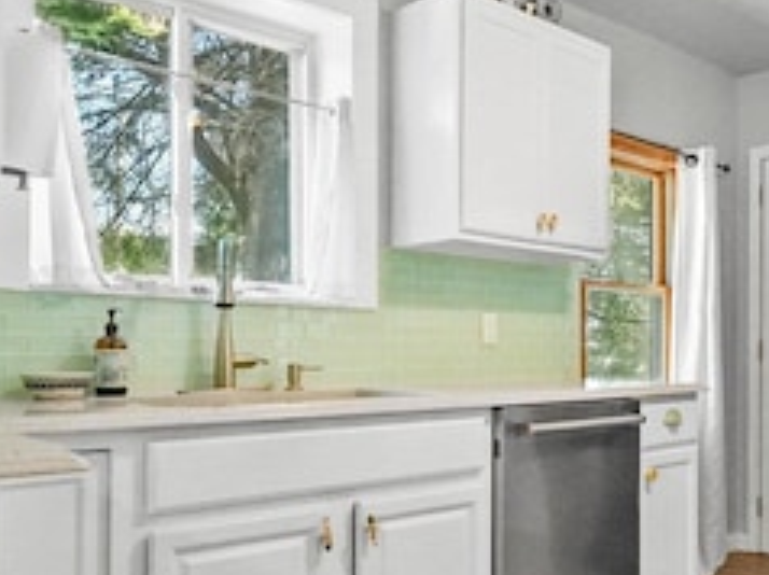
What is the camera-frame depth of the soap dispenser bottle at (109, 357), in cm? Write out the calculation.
Opposite edges: (114, 308), (110, 396)
Actual size across the line of sight ≈ 21.9 cm
Apparent size = √((114 − 110)² + (396 − 308)²) = 88 px
Focal length ≈ 890 px
Distance = focal length × actual size ÷ apparent size = 890 × 21.9 ÷ 88 = 221.5 cm
